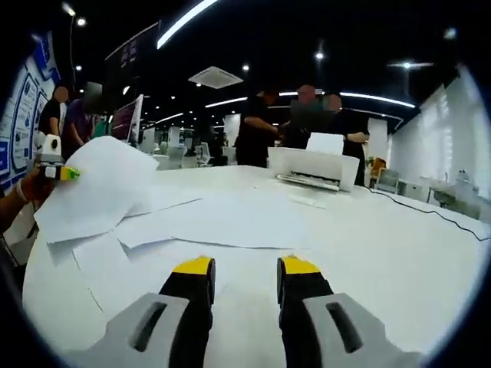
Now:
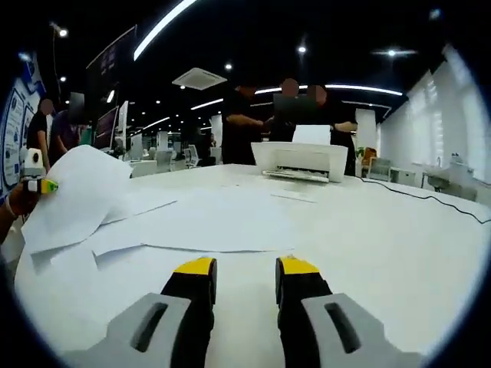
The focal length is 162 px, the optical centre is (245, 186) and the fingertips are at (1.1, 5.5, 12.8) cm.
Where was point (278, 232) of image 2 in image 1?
[294, 233]
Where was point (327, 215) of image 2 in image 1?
[337, 222]
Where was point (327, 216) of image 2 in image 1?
[337, 222]
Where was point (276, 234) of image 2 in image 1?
[293, 234]
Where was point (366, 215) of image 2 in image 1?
[372, 224]
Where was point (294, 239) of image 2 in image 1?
[308, 241]
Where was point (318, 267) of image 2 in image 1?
[319, 267]
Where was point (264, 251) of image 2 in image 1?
[282, 249]
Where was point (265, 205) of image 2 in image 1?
[281, 209]
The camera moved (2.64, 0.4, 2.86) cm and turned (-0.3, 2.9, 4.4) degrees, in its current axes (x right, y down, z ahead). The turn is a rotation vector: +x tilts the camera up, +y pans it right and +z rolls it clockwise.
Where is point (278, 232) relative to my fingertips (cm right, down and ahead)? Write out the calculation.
Same point in image 1: (294, 233)
Lens distortion: too large to triangulate
Depth by eye ~ 21.4 cm
Right of the camera ~ 4.5 cm
Down from the camera ~ 6.3 cm
Offset = (right, down, depth) - fingertips = (4.5, 6.3, 21.4) - (1.1, 5.5, 12.8) = (3.4, 0.8, 8.6) cm
Between the fingers? no
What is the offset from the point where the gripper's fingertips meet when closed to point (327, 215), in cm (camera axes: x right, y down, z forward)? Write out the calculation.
Same point in image 1: (337, 222)
Lens distortion: too large to triangulate
Depth by eye ~ 26.2 cm
Right of the camera ~ 14.9 cm
Down from the camera ~ 5.3 cm
Offset = (right, down, depth) - fingertips = (14.9, 5.3, 26.2) - (1.1, 5.5, 12.8) = (13.8, -0.2, 13.4) cm
Between the fingers? no
